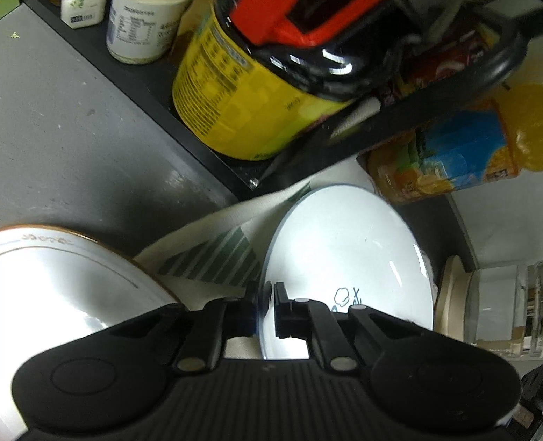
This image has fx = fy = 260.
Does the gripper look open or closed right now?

Its two dark fingers look closed or almost closed, with their toothed tips close together.

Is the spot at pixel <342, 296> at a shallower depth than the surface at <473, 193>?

yes

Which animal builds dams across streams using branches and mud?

The beaver

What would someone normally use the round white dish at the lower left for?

It is normally used for serving or eating food.

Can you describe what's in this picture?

A dark gripper reaches over white dishes on a grey surface, with a black rack holding a yellow container and other containers along the top.

